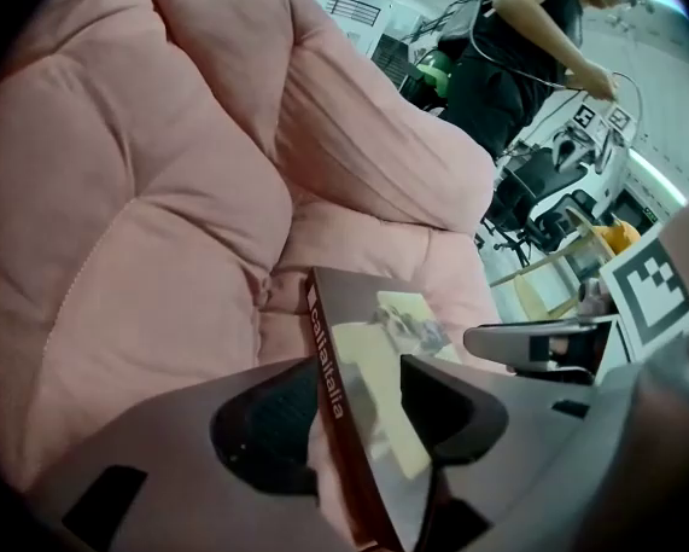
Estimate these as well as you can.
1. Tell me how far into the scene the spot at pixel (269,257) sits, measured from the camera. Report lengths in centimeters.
About 17.7 centimetres.
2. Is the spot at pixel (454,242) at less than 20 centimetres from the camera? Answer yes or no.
No.
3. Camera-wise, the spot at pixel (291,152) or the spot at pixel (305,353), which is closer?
The spot at pixel (305,353).
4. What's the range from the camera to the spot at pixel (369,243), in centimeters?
About 24.5 centimetres.
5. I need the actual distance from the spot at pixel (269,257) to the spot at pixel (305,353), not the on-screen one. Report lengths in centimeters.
About 9.9 centimetres.
